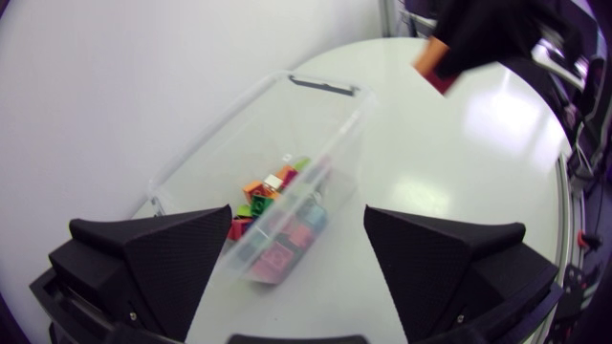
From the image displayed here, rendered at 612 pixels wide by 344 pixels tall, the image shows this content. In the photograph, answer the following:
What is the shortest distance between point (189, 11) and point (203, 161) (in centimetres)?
41.1

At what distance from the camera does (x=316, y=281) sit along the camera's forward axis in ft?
0.90

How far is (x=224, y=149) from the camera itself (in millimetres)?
314

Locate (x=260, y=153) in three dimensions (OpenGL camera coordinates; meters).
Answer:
(-0.062, 0.004, -0.368)

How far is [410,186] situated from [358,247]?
13.9cm

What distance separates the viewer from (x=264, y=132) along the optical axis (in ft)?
1.18

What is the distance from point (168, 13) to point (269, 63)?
0.37 meters

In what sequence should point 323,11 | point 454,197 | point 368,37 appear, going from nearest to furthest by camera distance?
1. point 454,197
2. point 323,11
3. point 368,37

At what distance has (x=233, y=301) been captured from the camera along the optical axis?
0.27 meters

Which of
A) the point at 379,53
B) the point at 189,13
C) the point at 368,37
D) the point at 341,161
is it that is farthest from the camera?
the point at 368,37

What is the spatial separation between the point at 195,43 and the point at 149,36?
13.0 centimetres

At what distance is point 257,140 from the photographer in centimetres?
35.5

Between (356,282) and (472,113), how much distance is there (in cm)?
47.0

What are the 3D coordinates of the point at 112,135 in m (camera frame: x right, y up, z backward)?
(-0.435, 0.049, -0.372)

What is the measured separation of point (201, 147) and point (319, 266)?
24.3 cm

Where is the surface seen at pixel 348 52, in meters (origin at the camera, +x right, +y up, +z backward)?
(0.198, 0.398, -0.749)

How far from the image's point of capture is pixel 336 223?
0.33 metres

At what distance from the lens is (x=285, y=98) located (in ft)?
1.20

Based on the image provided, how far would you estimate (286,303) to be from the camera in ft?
0.85

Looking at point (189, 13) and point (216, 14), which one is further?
point (216, 14)

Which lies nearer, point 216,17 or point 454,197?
point 454,197

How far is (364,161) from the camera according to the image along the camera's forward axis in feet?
1.30

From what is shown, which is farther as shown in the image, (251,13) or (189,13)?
(251,13)
